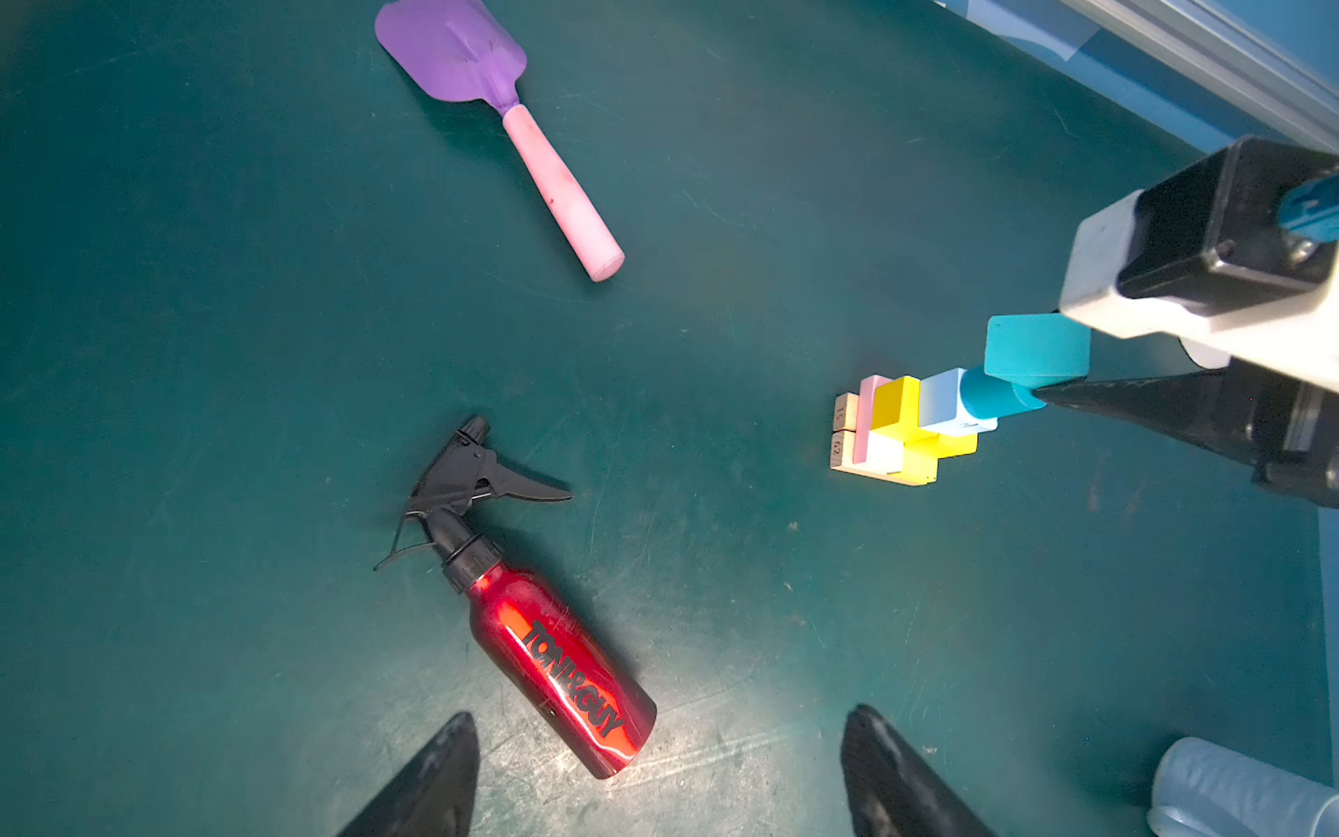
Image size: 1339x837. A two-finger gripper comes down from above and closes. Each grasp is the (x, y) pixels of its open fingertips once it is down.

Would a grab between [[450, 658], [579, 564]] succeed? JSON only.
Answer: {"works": true}

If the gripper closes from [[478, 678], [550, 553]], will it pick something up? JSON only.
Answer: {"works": true}

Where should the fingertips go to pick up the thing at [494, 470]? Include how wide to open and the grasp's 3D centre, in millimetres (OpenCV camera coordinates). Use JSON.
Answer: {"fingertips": [[455, 639], [563, 564]], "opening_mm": 67, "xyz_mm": [-84, 71, 266]}

